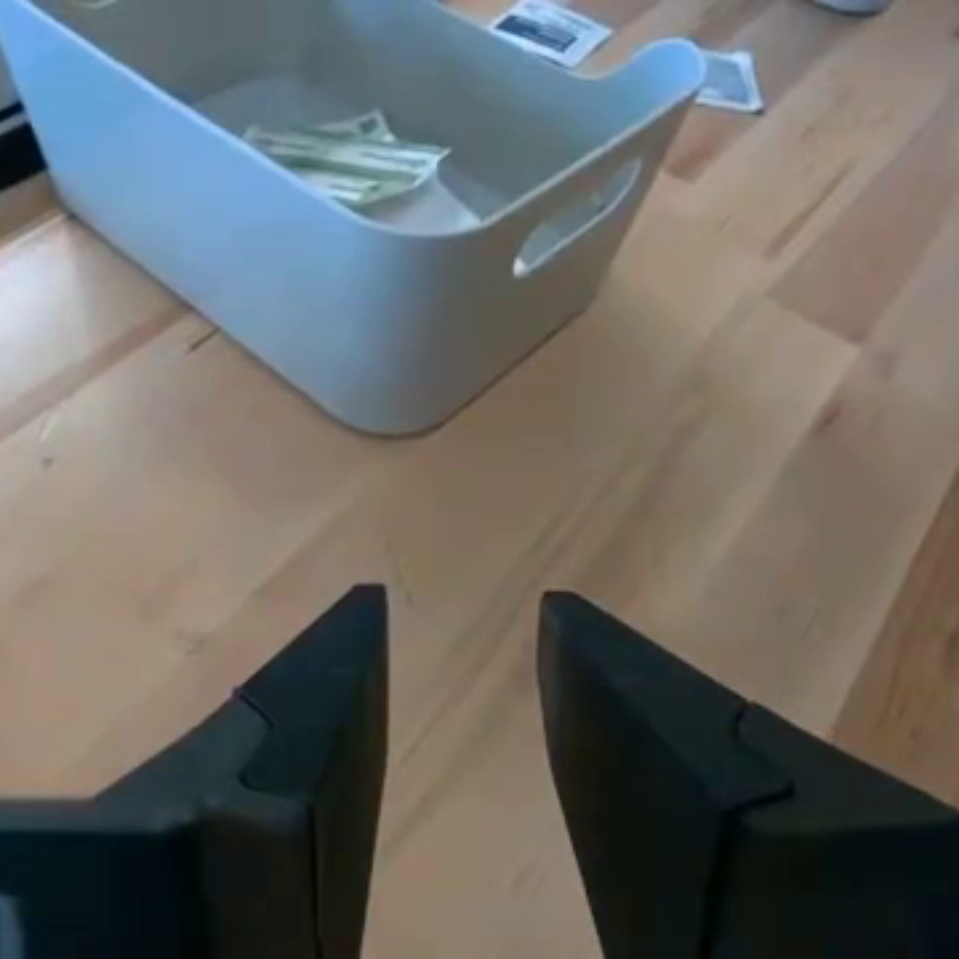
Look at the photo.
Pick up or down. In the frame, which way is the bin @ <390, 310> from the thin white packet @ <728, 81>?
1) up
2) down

2

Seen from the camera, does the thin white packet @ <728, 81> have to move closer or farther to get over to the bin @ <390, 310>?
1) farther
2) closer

2

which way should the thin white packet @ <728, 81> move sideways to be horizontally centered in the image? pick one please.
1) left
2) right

1

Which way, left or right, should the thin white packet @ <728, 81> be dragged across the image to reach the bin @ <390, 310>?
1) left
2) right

1

